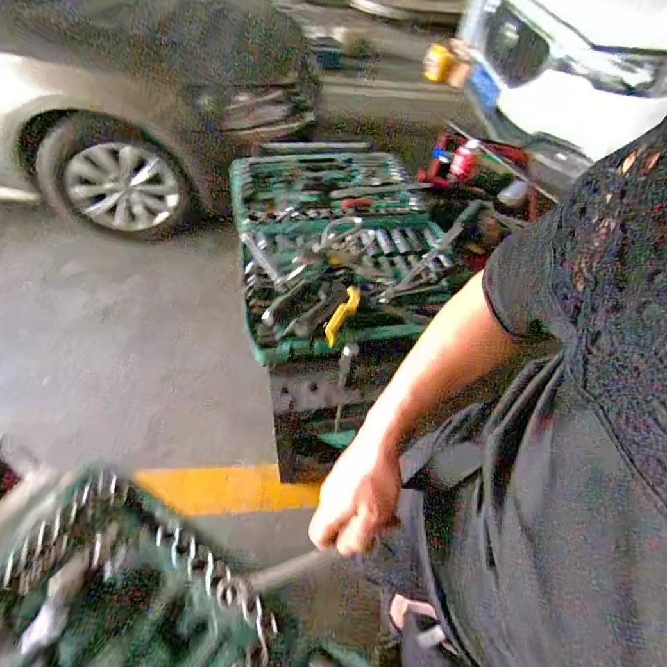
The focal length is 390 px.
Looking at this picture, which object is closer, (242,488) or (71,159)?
(242,488)

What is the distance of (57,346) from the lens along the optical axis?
5.018 ft

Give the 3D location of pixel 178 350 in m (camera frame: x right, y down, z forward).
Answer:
(-0.610, 0.064, 1.552)

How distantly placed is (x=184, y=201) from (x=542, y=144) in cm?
148.6

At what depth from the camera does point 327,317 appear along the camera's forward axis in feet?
2.157

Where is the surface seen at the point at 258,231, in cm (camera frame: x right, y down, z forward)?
(-14.9, -20.7, 77.2)

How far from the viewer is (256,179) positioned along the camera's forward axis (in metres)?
0.873

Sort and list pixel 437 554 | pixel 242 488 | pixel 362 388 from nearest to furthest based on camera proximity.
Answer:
pixel 437 554, pixel 362 388, pixel 242 488

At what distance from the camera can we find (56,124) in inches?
52.24

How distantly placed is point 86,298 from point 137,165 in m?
0.560

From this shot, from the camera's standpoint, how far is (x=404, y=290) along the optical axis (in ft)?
2.273

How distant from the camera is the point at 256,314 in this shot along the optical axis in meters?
0.683

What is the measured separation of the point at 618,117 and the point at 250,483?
6.354ft

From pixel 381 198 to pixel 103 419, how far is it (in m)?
1.226

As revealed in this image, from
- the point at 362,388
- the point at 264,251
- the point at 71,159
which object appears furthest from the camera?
the point at 71,159

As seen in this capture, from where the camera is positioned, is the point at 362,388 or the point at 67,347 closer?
the point at 362,388

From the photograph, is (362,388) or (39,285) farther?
(39,285)

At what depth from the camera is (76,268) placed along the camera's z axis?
1.610 m

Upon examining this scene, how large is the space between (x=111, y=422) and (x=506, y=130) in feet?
6.466

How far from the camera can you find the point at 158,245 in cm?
171.7

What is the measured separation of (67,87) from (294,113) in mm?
765

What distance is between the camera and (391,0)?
2157 millimetres

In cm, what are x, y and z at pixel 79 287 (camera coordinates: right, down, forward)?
(-99.3, -18.6, 153.3)
